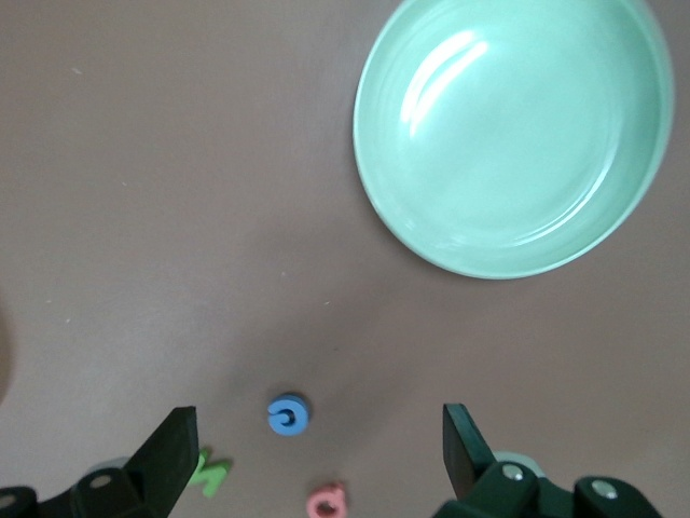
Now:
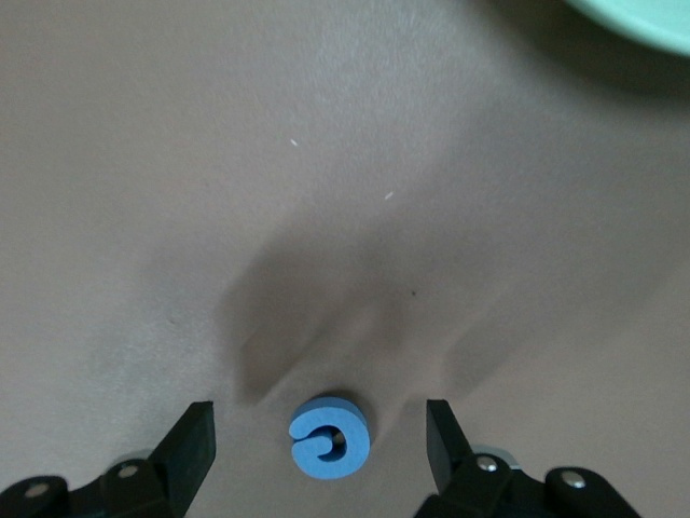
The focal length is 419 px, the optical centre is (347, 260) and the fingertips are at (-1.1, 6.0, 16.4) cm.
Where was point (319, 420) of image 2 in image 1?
[283, 406]
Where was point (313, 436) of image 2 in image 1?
[279, 413]
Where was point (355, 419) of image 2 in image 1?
[299, 406]
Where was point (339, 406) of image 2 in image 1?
[291, 399]
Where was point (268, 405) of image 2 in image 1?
[252, 395]
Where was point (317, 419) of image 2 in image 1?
[282, 405]
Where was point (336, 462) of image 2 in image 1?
[290, 427]
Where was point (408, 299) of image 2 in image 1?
[332, 351]
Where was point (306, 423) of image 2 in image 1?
[276, 407]
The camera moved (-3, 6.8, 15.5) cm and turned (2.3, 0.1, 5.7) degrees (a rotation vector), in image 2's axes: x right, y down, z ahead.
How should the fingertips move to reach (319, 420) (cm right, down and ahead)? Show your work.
In image 1: (283, 406)
Lens distortion: small, but the shift is too small to rely on once the turn is undone
Estimated depth ≈ 15.8 cm
Right of the camera = (x - centre x) · depth / focal length = (319 - 347) · 15.8 / 419 = -1.1 cm
Down from the camera = (y - centre y) · depth / focal length = (420 - 260) · 15.8 / 419 = 6.0 cm
From the fingertips = (right, down, depth) - fingertips = (-1.1, 6.0, 15.8) - (-1.1, 6.0, 16.4) = (0.0, 0.0, -0.6) cm
Between the fingers? yes
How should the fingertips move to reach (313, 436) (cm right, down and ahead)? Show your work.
In image 1: (279, 413)
Lens distortion: small, but the shift is too small to rely on once the turn is undone
Estimated depth ≈ 15.9 cm
Right of the camera = (x - centre x) · depth / focal length = (313 - 347) · 15.9 / 419 = -1.3 cm
Down from the camera = (y - centre y) · depth / focal length = (436 - 260) · 15.9 / 419 = 6.7 cm
From the fingertips = (right, down, depth) - fingertips = (-1.3, 6.7, 15.9) - (-1.1, 6.0, 16.4) = (-0.2, 0.7, -0.5) cm
Between the fingers? yes
